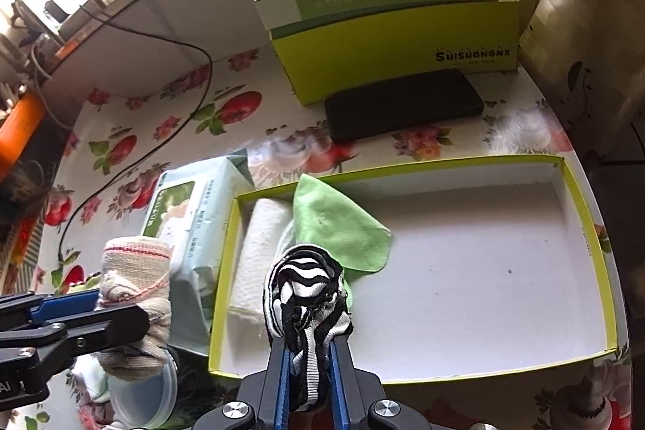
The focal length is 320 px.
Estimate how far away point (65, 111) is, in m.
0.519
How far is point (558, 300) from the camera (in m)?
0.177
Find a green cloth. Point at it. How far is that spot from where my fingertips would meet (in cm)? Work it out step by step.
Where the fingertips would meet: pixel (308, 352), depth: about 12.9 cm
Green cloth: pixel (331, 222), depth: about 23.8 cm
Forward = object depth - fingertip depth = 23.8 - 12.9 = 10.9 cm
Right of the fingertips: about 1.8 cm
Down from the fingertips: about -6.7 cm
Straight-line distance = sqrt(forward^2 + right^2 + down^2) = sqrt(10.9^2 + 1.8^2 + (-6.7)^2) = 12.9 cm
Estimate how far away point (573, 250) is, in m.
0.181
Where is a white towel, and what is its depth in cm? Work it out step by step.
Pixel: (270, 234)
Edge pixels: (240, 317), (281, 200)
Apparent size = sqrt((281 - 240)^2 + (317 - 200)^2) = 124 px
Physical size: about 10.2 cm
Depth = focal length * physical size / apparent size = 320 * 10.2 / 124 = 26.3 cm
